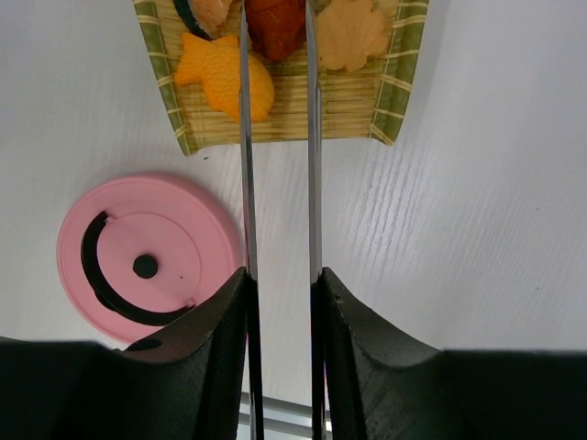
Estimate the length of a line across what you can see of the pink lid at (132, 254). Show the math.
Physical size ≈ 12.1 cm
Opposite edges: (68, 294), (217, 203)
Size in pixels = √((217 − 68)² + (294 − 203)²) = 175 px
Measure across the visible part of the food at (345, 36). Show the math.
Physical size ≈ 3.8 cm
Opposite edges: (316, 36), (387, 36)
Size in pixels = 387 − 316 = 71 px
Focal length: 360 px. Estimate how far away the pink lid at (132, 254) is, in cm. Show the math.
Depth = focal length × physical size ÷ size in pixels = 360 × 12.1 ÷ 175 = 24.9 cm
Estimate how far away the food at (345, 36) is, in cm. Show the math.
Depth = focal length × physical size ÷ size in pixels = 360 × 3.8 ÷ 71 = 19.3 cm
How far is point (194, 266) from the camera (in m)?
0.241
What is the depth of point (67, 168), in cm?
24.4
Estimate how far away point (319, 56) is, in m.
0.194
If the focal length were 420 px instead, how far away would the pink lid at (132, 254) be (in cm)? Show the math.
Depth = focal length × physical size ÷ size in pixels = 420 × 12.1 ÷ 175 = 29.0 cm
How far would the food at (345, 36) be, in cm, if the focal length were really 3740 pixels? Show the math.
Depth = focal length × physical size ÷ size in pixels = 3740 × 3.8 ÷ 71 = 200.2 cm
